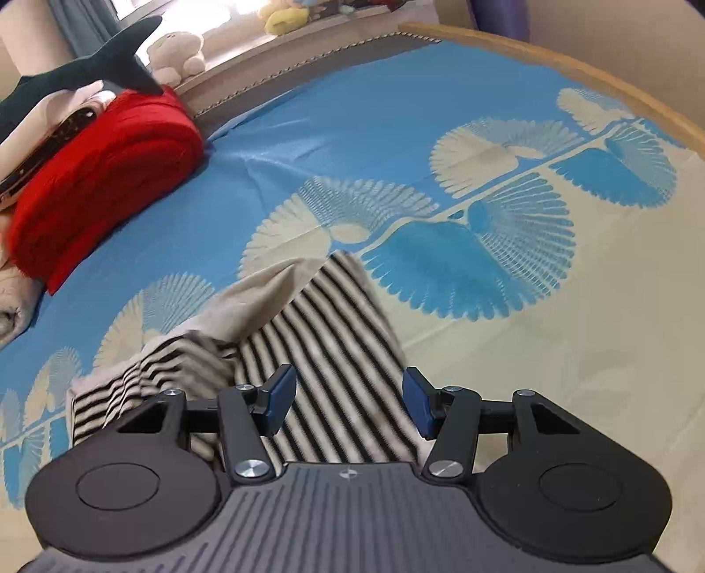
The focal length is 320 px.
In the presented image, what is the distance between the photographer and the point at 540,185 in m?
0.356

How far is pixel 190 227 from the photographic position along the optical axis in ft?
1.744

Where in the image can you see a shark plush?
(88, 71)

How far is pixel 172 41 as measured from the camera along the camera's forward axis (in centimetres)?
77.8

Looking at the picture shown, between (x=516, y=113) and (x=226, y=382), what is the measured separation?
0.600 metres

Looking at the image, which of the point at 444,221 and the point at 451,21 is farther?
the point at 451,21

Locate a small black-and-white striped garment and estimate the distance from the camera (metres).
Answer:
[335, 318], 0.324 metres

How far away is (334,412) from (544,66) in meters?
0.834

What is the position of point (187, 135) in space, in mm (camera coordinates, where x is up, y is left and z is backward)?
(359, 358, -608)

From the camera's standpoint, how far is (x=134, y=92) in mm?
614

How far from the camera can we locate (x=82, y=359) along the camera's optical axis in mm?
433

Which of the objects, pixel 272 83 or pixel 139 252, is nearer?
pixel 139 252

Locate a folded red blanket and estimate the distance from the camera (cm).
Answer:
(101, 176), 52.4 cm

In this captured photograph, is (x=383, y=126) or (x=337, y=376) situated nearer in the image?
(x=337, y=376)

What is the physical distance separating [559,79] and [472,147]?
1.237 feet

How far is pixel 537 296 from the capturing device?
280 millimetres

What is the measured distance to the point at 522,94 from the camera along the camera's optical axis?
19.36 inches

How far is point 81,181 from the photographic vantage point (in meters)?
0.501

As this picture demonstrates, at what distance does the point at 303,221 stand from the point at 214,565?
43.3 centimetres

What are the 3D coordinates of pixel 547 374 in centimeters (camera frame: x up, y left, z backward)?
(-6.6, -16.8, -23.8)
